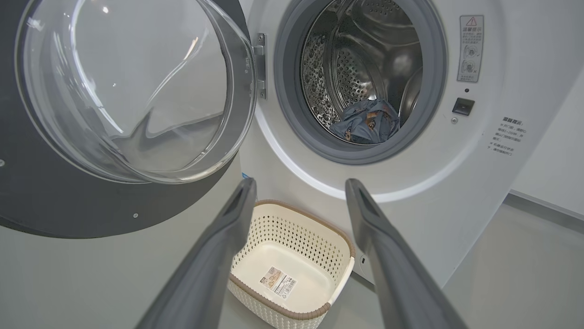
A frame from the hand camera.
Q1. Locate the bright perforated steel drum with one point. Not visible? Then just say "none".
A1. (352, 67)

